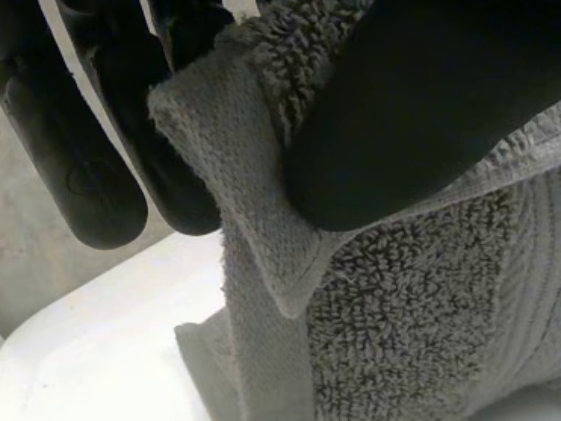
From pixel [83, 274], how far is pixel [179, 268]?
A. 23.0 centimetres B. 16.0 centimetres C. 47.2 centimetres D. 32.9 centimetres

B

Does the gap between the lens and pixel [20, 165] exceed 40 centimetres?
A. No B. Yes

B

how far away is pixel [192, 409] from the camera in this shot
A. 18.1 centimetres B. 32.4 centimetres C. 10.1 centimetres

B

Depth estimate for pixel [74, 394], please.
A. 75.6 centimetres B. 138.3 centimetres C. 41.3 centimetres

C

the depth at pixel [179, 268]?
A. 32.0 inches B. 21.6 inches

B

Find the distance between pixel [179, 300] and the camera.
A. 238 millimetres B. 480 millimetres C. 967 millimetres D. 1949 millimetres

B

